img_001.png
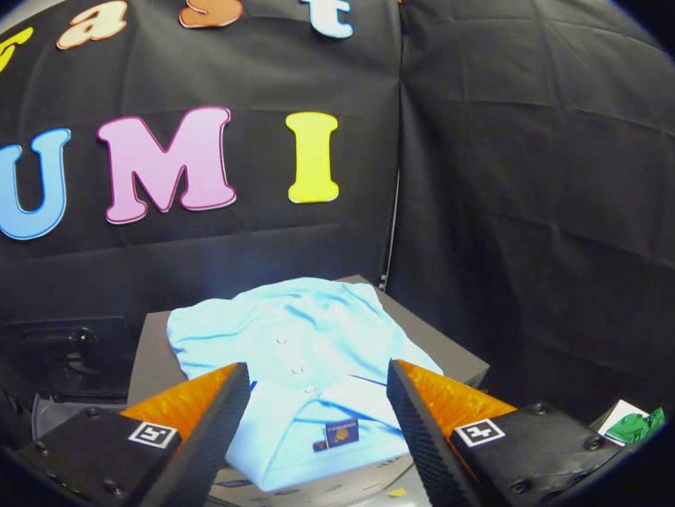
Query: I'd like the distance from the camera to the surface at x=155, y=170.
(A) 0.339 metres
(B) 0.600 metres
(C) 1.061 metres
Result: (B) 0.600 metres
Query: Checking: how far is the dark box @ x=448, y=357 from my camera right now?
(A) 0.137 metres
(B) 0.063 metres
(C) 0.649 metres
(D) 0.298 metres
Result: (D) 0.298 metres
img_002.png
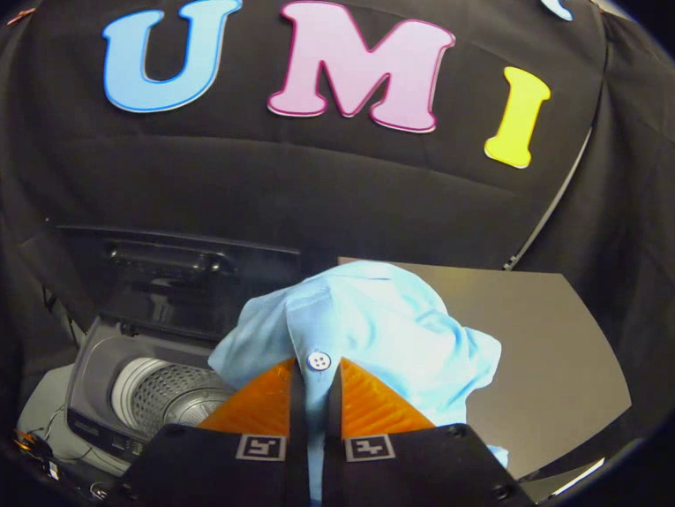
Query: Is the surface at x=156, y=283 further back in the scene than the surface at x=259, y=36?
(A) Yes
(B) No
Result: (B) No
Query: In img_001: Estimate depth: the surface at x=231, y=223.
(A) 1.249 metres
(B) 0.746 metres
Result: (B) 0.746 metres
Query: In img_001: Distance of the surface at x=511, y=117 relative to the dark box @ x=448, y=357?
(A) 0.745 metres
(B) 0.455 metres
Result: (A) 0.745 metres
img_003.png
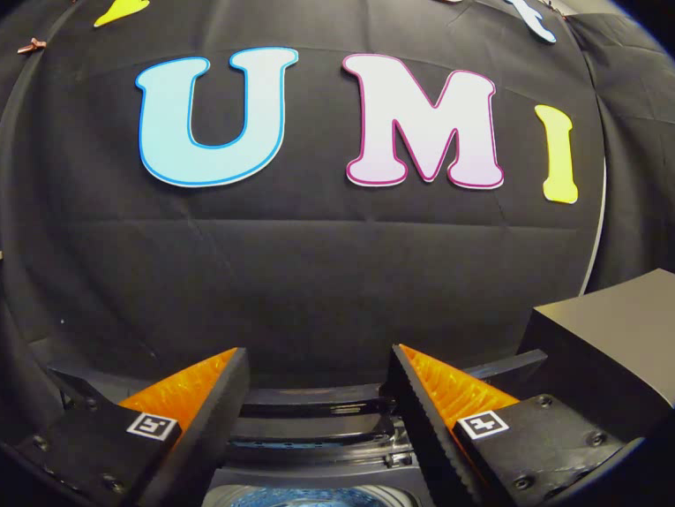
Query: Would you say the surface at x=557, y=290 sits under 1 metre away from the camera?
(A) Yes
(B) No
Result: (A) Yes
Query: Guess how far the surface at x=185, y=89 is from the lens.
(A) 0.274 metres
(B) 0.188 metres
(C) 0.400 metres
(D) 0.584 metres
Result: (C) 0.400 metres
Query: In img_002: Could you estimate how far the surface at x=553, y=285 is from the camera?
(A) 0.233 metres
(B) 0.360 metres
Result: (B) 0.360 metres
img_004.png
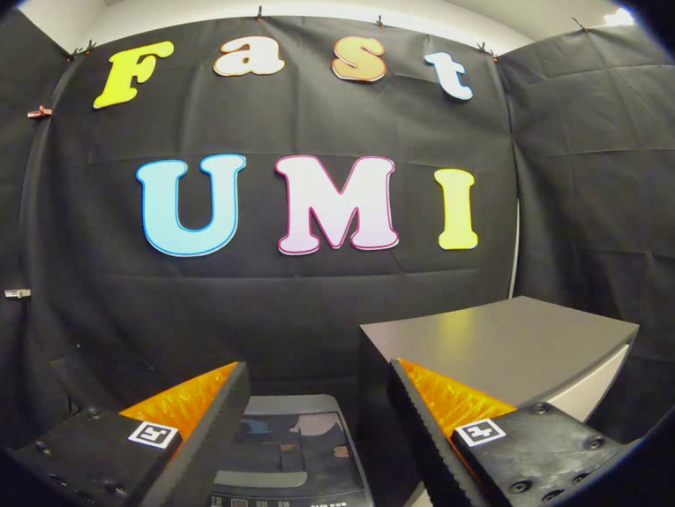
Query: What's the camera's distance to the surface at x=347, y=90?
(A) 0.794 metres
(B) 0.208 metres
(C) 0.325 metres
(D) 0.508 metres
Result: (A) 0.794 metres
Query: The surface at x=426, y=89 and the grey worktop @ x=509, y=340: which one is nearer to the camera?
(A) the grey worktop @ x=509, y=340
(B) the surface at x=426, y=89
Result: (A) the grey worktop @ x=509, y=340
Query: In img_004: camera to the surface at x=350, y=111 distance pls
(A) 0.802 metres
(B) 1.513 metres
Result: (A) 0.802 metres
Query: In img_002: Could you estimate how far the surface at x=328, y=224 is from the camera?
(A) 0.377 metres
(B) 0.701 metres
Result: (B) 0.701 metres
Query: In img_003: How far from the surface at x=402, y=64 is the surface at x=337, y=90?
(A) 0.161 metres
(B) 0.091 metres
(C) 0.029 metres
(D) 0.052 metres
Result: (A) 0.161 metres
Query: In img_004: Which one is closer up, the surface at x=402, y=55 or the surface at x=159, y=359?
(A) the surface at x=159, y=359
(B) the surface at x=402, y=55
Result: (A) the surface at x=159, y=359
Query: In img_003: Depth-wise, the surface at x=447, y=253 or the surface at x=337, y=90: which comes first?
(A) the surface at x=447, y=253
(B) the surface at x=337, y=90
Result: (B) the surface at x=337, y=90
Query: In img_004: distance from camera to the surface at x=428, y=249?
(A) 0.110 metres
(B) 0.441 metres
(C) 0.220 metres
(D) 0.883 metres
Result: (D) 0.883 metres
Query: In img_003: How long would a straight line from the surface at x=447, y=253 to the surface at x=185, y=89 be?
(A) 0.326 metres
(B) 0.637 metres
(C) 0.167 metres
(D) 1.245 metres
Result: (B) 0.637 metres
